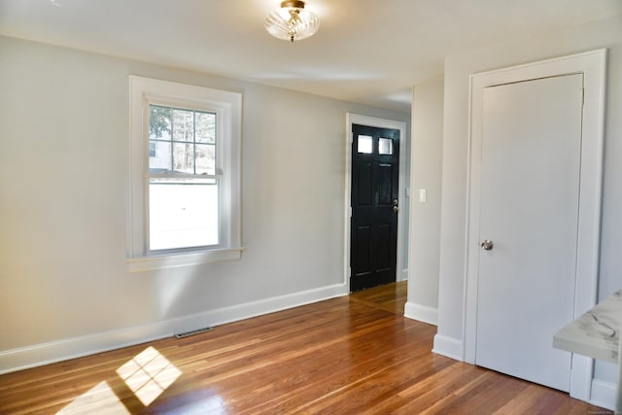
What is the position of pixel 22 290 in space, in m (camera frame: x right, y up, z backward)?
(-2.00, -0.57, -2.79)

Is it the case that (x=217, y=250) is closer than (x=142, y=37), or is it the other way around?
(x=142, y=37)

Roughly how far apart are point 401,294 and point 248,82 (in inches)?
115

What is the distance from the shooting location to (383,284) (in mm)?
5195

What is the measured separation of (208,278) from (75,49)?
82.3 inches

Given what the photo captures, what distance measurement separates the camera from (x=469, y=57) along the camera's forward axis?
290cm

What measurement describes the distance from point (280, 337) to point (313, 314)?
684mm

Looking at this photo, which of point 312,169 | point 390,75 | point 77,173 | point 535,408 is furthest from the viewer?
point 312,169

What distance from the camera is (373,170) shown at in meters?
5.00

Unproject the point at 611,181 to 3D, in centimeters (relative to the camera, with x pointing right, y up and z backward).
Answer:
(173, 15, -232)

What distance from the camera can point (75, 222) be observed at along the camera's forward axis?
296 cm

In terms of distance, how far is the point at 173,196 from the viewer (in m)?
3.50

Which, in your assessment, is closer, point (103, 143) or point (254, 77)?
point (103, 143)

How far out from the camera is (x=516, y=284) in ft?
8.81

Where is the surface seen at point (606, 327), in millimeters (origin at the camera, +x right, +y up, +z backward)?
(832, -336, -1132)

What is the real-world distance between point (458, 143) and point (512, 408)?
1765 millimetres

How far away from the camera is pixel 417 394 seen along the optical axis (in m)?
2.49

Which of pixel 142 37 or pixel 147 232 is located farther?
pixel 147 232

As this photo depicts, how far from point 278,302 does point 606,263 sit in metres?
2.82

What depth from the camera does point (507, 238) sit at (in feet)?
8.92

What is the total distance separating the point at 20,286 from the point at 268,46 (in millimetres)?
2400

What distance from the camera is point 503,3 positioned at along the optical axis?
7.00ft

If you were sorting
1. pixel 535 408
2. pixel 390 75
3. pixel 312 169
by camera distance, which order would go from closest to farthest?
pixel 535 408 < pixel 390 75 < pixel 312 169
